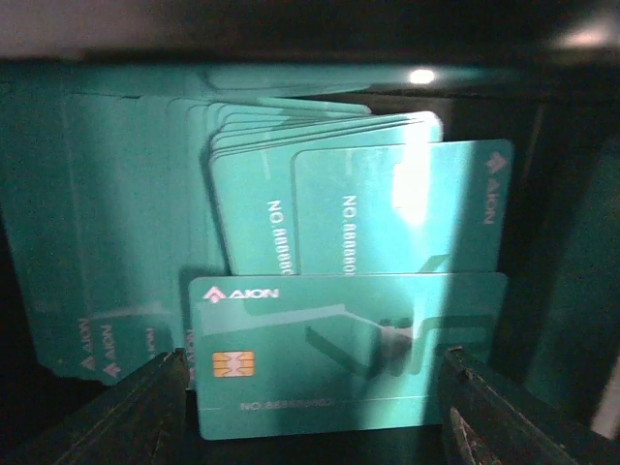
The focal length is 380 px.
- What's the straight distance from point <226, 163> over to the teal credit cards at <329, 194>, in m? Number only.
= 0.026
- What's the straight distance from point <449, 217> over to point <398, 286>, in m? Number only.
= 0.022
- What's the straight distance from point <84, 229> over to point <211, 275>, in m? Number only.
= 0.038
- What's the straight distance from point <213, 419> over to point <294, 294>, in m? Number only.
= 0.048
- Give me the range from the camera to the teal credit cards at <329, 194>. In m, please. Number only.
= 0.091
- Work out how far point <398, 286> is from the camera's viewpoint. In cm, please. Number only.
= 9.9
